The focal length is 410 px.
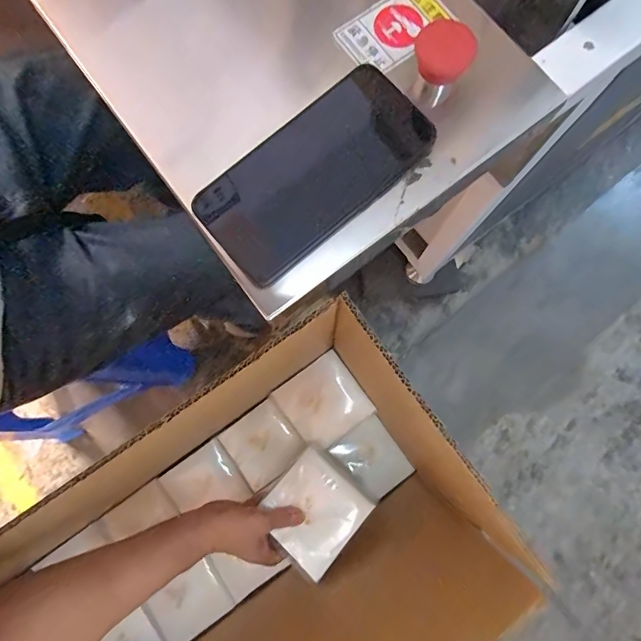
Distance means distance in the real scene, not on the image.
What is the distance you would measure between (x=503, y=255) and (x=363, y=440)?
24.40 inches

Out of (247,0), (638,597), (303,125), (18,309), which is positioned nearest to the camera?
(303,125)

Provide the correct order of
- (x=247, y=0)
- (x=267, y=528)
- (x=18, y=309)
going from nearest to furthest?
(x=18, y=309)
(x=267, y=528)
(x=247, y=0)

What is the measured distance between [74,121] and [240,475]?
1.874ft

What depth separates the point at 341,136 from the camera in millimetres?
284

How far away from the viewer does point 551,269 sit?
1038mm

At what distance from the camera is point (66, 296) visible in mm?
466

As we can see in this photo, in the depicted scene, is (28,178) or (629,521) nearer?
(28,178)

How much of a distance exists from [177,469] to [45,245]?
1.370 ft

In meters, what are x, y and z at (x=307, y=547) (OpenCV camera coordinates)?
(-0.016, 0.284, 0.515)

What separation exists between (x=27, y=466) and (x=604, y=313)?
1428 millimetres

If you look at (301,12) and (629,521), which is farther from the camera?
(629,521)

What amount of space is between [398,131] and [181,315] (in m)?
0.391

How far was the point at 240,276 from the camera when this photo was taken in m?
0.274

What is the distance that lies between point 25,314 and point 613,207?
1267mm

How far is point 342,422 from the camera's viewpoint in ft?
2.014

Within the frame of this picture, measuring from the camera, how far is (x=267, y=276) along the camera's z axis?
27.8 centimetres

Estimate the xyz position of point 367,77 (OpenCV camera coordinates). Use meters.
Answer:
(0.031, -0.162, 0.275)

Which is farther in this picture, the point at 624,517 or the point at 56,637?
the point at 624,517

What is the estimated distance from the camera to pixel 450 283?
3.248 ft

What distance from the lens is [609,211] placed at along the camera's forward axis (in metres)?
1.061

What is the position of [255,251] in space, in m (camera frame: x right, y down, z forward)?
(-0.044, -0.047, 0.280)

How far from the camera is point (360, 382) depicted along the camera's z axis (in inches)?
24.10
